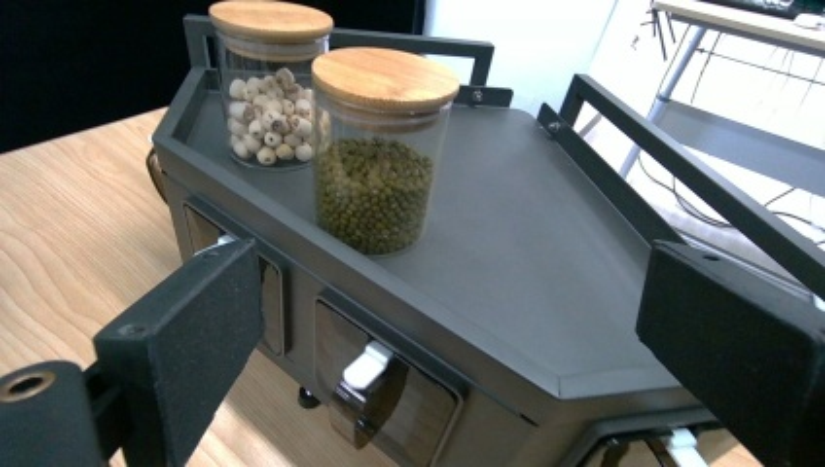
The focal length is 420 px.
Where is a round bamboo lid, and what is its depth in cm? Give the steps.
Position in the image: (386, 80)
Endpoints: (314, 72), (458, 88)
Size in pixels = sqrt((458 - 314)**2 + (88 - 72)**2) = 145 px
Physical size ~ 6.2 cm
Distance from the camera = focal length * physical size / size in pixels = 420 * 6.2 / 145 = 18.0 cm
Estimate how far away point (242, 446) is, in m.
0.263
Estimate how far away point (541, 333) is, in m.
0.198
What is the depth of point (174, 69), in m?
1.234
